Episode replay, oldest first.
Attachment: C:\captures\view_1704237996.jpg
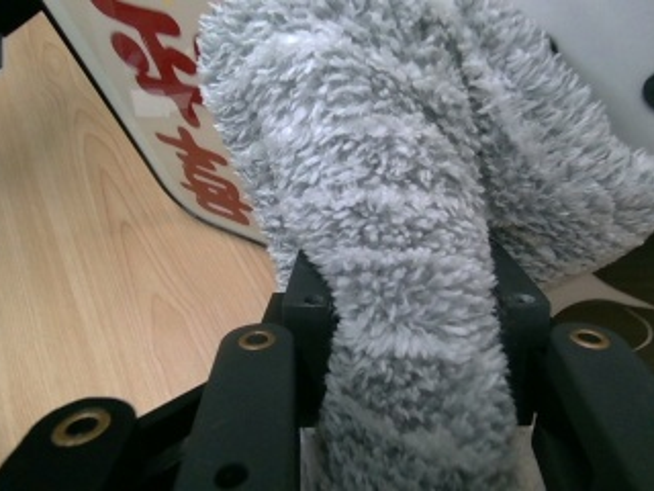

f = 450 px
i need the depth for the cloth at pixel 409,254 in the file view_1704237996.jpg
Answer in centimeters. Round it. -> 7 centimeters
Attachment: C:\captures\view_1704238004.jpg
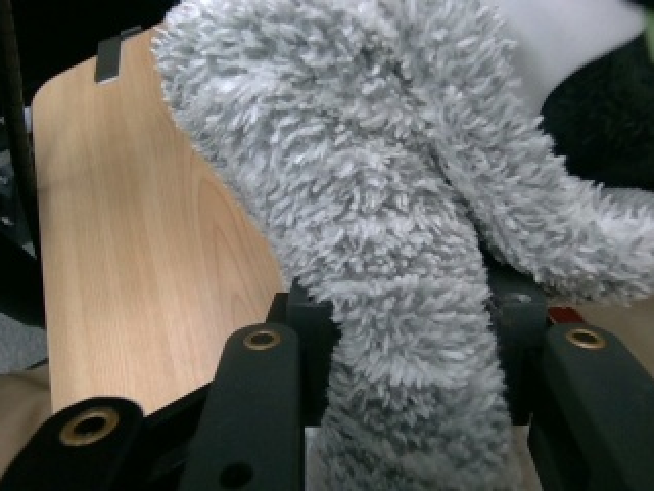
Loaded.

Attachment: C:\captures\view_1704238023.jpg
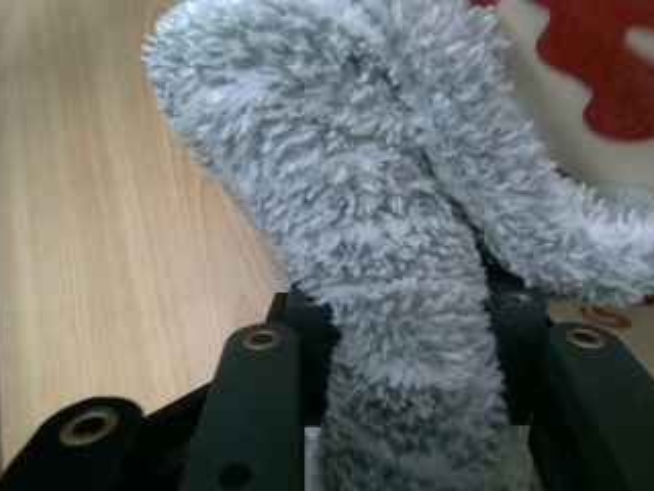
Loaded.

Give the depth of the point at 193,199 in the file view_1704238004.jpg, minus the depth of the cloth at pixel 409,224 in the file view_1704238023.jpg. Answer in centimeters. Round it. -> 23 centimeters
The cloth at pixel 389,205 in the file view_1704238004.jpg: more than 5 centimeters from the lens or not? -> yep
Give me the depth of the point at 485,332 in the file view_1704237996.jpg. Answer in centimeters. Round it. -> 7 centimeters
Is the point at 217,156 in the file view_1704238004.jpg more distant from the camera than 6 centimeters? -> yep
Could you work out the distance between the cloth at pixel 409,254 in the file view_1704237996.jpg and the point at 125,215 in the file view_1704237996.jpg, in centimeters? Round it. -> 25 centimeters
